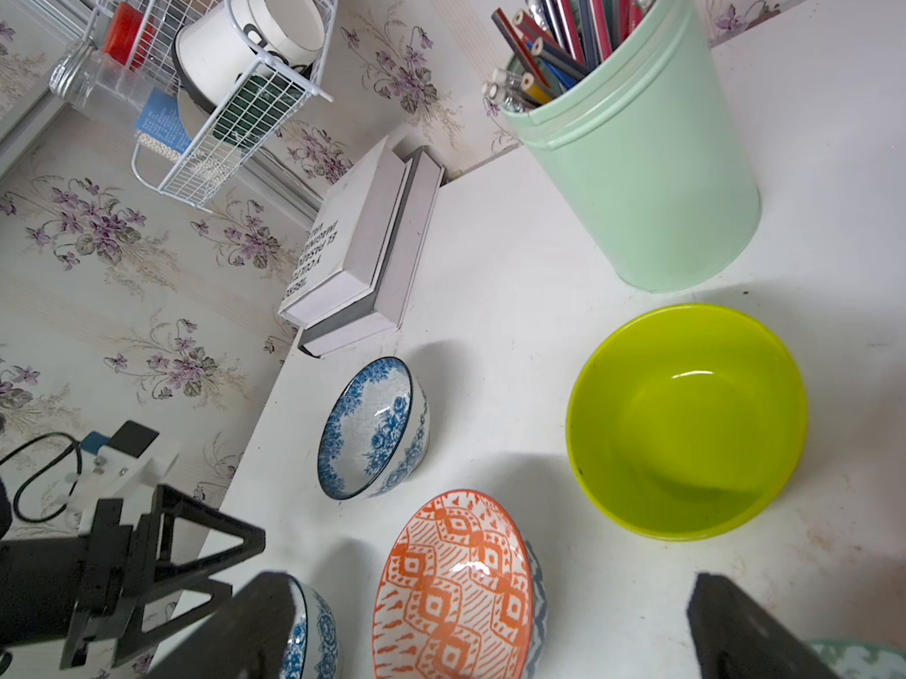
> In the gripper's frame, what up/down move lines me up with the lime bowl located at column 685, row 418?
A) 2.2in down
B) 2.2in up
A
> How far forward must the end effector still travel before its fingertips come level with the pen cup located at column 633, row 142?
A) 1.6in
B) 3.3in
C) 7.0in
C
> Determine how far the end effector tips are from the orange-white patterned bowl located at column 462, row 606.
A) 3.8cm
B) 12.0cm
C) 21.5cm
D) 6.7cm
C
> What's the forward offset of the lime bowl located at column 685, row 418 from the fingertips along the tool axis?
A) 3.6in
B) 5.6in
B
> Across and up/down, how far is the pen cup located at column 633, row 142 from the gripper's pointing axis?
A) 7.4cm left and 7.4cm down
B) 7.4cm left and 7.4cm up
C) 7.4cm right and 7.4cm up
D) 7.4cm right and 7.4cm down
C
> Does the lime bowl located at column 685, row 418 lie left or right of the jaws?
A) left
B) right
B
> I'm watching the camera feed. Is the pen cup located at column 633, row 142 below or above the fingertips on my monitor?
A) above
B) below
A
